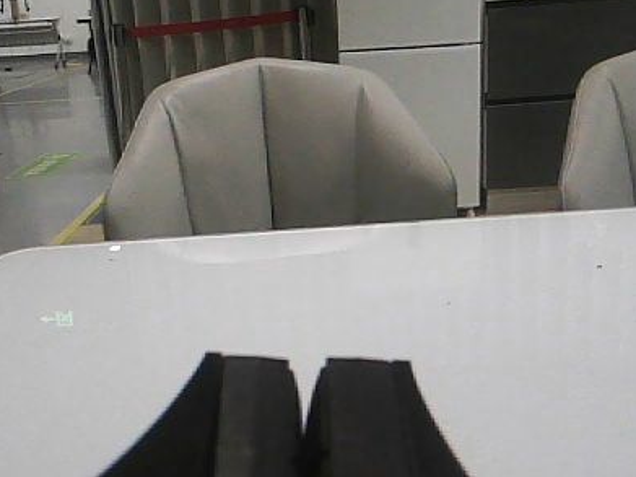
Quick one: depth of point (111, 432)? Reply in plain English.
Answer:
Maybe 51.2 cm.
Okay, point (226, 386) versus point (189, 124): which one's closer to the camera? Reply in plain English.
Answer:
Point (226, 386), I think.
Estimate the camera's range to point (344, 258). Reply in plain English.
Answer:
Around 81.2 cm.
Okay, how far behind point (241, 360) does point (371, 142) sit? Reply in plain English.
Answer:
About 102.2 cm further away.
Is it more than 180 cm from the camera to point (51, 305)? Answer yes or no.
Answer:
No
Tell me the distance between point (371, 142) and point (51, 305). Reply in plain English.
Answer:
approx 55.2 cm
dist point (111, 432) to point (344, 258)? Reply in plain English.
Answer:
About 35.5 cm apart.
